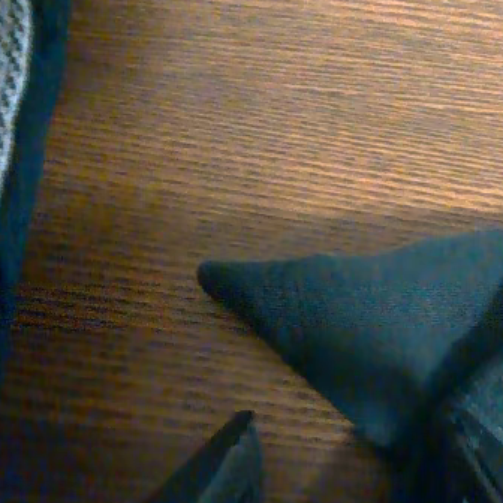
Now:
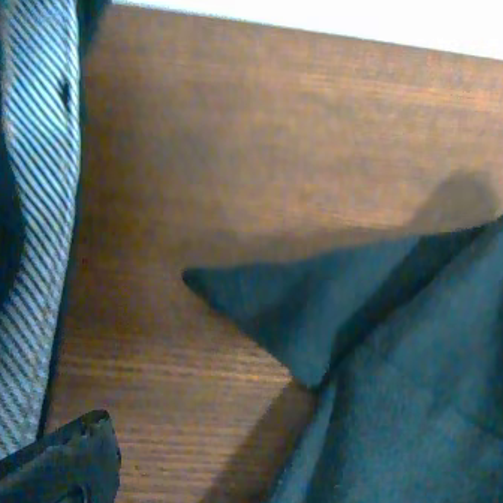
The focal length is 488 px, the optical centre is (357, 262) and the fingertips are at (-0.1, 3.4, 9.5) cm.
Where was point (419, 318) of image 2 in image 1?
out of view
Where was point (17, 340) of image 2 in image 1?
out of view
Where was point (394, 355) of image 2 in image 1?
out of view
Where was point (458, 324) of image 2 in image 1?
out of view
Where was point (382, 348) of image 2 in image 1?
[497, 396]
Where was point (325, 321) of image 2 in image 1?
[413, 349]
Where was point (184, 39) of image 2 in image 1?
out of view
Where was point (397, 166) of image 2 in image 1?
out of view
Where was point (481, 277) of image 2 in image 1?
out of view
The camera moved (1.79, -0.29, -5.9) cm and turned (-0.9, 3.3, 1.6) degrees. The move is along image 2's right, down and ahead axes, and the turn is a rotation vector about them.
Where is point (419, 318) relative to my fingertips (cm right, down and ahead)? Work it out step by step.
Match in image 1: out of view, so can't triangulate
Depth by eye: about 16.7 cm
Right of the camera = (x - centre x) * depth / focal length = (419 - 357) * 16.7 / 488 = 2.1 cm
Down from the camera = (y - centre y) * depth / focal length = (318 - 262) * 16.7 / 488 = 1.9 cm
Offset = (right, down, depth) - fingertips = (2.1, 1.9, 16.7) - (-0.1, 3.4, 9.5) = (2.2, -1.5, 7.2) cm
Is that point where the fingertips would close? no
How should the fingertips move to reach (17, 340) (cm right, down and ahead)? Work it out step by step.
Match in image 1: out of view, so can't triangulate
Depth by eye: about 11.4 cm
Right of the camera = (x - centre x) * depth / focal length = (17 - 357) * 11.4 / 488 = -7.9 cm
Down from the camera = (y - centre y) * depth / focal length = (340 - 262) * 11.4 / 488 = 1.8 cm
Offset = (right, down, depth) - fingertips = (-7.9, 1.8, 11.4) - (-0.1, 3.4, 9.5) = (-7.8, -1.6, 1.9) cm
Is that point where the fingertips would close? no
